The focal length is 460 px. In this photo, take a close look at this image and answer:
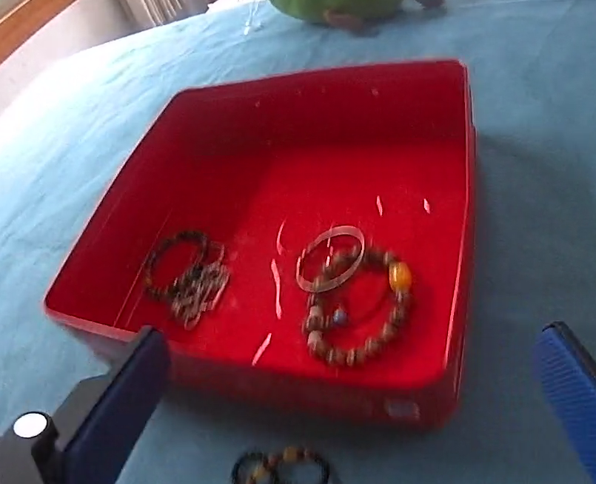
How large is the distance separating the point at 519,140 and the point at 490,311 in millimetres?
146

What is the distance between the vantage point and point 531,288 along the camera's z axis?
238mm

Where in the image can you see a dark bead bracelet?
(186, 275)

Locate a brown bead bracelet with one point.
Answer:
(360,312)

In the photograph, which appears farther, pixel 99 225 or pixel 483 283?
pixel 99 225

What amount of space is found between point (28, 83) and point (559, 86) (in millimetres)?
1776

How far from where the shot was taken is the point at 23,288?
15.51 inches

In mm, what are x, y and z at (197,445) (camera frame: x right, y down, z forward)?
(-62, 121, 248)

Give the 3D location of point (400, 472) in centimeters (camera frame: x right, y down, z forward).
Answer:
(4.8, 11.7, 20.4)

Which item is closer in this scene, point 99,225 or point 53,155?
point 99,225

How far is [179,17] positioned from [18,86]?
3.044 ft

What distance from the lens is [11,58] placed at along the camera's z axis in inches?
54.19

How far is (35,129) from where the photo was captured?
65.2 centimetres

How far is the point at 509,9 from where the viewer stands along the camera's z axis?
0.427 meters

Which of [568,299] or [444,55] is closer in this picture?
[568,299]

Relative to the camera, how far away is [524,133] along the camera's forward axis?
0.310 m

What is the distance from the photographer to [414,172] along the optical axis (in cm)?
32.5

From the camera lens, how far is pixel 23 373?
32.6cm

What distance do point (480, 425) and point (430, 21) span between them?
429 mm
